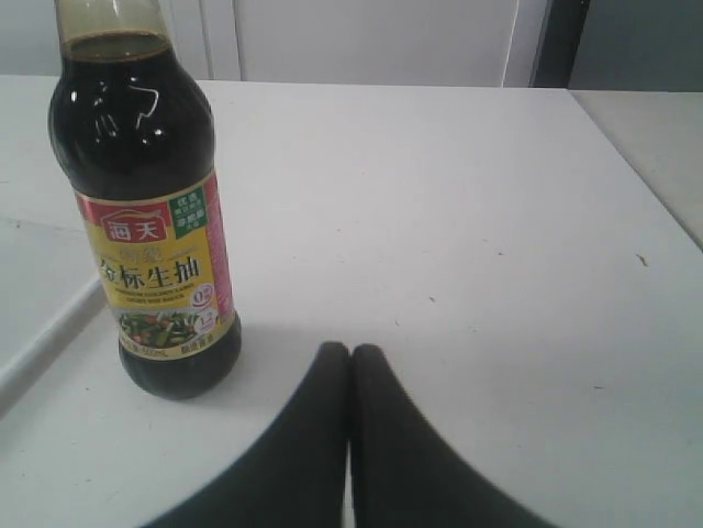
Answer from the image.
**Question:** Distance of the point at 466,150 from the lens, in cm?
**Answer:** The camera is 55.5 cm from the point at 466,150.

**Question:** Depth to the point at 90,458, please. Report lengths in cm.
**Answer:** Around 27.8 cm.

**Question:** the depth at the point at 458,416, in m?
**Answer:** I'd estimate 0.300 m.

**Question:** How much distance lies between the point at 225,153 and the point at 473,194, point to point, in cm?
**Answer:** Close to 24.8 cm.

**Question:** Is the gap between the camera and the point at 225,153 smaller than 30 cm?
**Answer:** nope

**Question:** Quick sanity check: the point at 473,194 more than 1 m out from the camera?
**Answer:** nope

